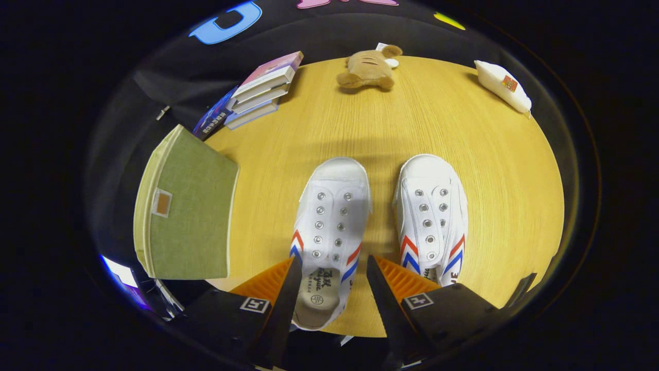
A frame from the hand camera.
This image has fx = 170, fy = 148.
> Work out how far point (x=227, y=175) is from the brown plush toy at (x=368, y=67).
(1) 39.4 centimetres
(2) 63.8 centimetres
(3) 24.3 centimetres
1
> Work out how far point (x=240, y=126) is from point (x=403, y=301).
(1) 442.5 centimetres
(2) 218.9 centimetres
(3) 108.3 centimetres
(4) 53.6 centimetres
4
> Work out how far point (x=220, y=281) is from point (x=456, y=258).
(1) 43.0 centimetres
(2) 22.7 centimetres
1
